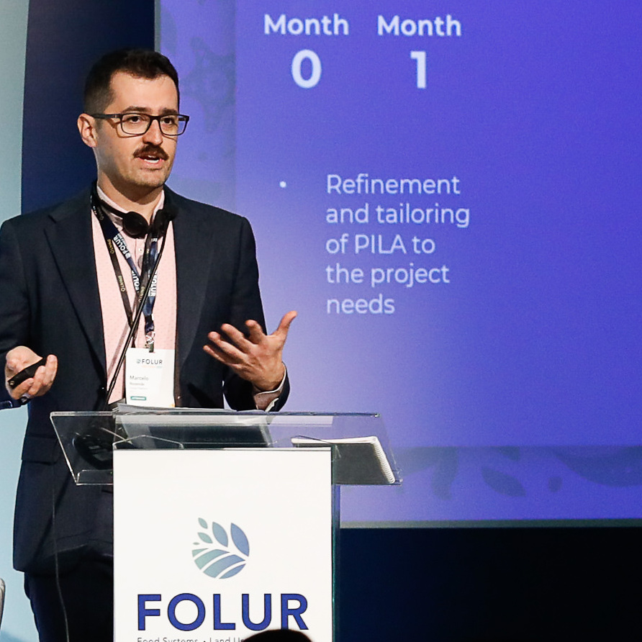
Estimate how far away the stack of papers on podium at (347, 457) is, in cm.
740.8
